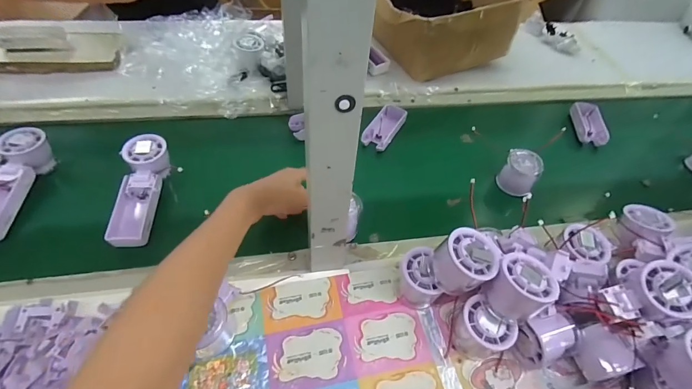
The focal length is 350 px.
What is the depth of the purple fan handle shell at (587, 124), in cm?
70.7
